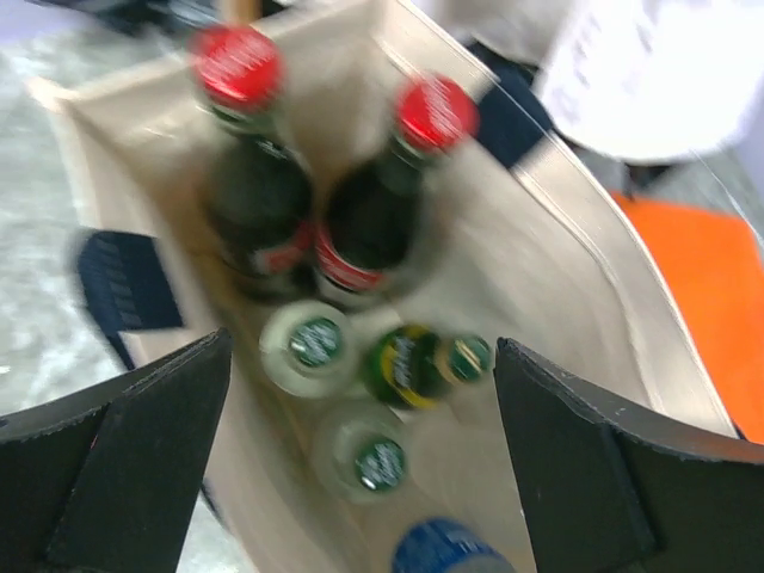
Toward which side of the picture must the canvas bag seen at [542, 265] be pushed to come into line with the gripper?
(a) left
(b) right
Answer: a
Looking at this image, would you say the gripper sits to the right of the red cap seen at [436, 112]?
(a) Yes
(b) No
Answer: b
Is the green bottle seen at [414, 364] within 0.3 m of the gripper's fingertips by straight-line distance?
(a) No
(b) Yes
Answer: b
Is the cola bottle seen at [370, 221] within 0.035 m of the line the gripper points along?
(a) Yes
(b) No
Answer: a
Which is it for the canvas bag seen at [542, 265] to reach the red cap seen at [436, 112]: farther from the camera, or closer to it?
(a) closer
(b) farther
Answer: a
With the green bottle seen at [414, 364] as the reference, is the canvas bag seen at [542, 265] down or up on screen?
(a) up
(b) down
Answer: a
